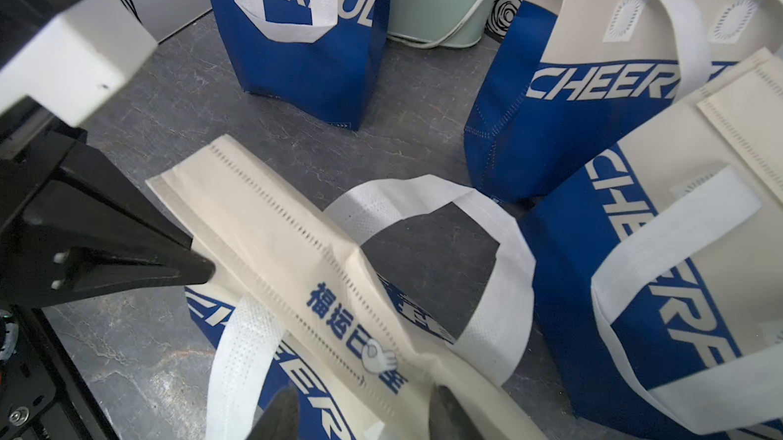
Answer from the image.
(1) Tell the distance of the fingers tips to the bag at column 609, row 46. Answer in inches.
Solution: 12.3 inches
